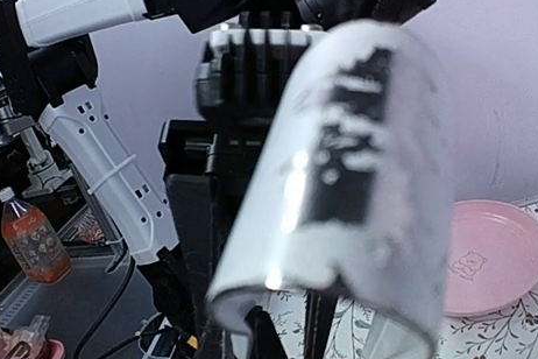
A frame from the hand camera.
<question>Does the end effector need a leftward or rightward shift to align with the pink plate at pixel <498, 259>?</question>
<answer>right</answer>
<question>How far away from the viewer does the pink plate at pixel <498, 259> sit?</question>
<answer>38.0 cm</answer>
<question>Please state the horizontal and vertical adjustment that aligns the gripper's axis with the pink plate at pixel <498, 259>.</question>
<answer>31.2 cm right and 22.0 cm down</answer>
